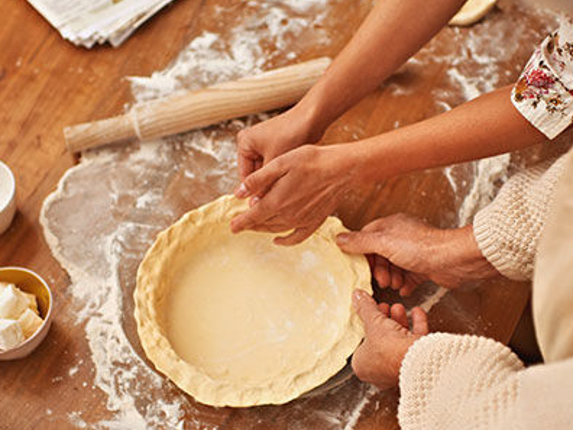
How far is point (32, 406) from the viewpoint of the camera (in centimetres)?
123

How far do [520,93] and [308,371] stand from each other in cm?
55

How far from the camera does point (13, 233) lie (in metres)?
1.38

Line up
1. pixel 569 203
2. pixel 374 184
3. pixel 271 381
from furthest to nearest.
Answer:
pixel 374 184 → pixel 271 381 → pixel 569 203

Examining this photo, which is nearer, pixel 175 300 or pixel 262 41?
pixel 175 300

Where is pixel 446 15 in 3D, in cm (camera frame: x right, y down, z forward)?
(28, -35, 133)

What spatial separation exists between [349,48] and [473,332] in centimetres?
54

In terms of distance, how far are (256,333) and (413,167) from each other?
0.38 meters

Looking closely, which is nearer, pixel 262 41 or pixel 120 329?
pixel 120 329

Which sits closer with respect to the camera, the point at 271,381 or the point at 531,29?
the point at 271,381

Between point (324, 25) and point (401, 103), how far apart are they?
0.25 m

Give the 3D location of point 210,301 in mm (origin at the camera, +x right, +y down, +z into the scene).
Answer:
(-128, 147, 1310)

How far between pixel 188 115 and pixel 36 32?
1.34ft

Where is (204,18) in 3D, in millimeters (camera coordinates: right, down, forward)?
(-170, -411, 1607)

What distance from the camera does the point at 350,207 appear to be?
1.40m

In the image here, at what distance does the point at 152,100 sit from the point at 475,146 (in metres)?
0.63

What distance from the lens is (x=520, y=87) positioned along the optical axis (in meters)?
1.21

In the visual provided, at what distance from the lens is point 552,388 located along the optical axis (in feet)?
2.83

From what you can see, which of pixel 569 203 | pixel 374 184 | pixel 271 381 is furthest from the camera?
pixel 374 184

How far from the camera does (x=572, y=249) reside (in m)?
0.85

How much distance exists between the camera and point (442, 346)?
110cm

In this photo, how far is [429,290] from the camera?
1.32m

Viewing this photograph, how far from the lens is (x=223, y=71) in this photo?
5.04ft
